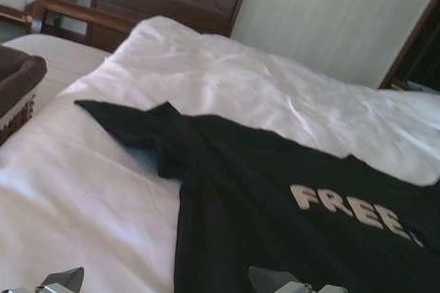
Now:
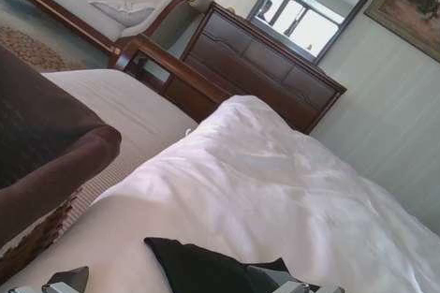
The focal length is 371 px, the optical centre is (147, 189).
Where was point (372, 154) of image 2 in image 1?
[291, 36]
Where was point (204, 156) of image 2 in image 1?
[113, 66]
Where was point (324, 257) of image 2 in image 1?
[212, 103]
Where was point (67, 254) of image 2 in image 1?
[35, 118]
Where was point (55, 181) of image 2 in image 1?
[14, 85]
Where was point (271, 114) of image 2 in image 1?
[176, 26]
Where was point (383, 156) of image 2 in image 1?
[301, 35]
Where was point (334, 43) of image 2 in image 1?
out of view
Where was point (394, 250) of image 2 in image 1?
[278, 91]
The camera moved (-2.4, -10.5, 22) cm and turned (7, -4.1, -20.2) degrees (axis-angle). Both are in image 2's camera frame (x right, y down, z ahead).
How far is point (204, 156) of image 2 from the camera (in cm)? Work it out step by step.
Same point in image 1: (113, 66)
Lens distortion: small
Corrected for the turn = (113, 66) rotated by (-7, 4.1, 20.2) degrees = (175, 114)
Disparity in y = 114 - 156 = -42 px
Pixels from centre = 114 - 189 = -75 px
Depth = (focal length × move down - pixels from centre × move ahead) / disparity = (371 × (-10.5) - (-75) × 22) / (-42) = (-3895.5 - (-1650)) / (-42) = -2245.5 / (-42) = 53.5 cm
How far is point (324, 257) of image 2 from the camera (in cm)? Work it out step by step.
Same point in image 1: (212, 103)
Lens distortion: small
Corrected for the turn = (212, 103) rotated by (-7, 4.1, 20.2) degrees = (256, 180)
Disparity in y = 180 - 257 = -77 px
Pixels from centre = 180 - 189 = -9 px
Depth = (focal length × move down - pixels from centre × move ahead) / disparity = (371 × (-10.5) - (-9) × 22) / (-77) = (-3895.5 - (-198)) / (-77) = -3697.5 / (-77) = 48.0 cm
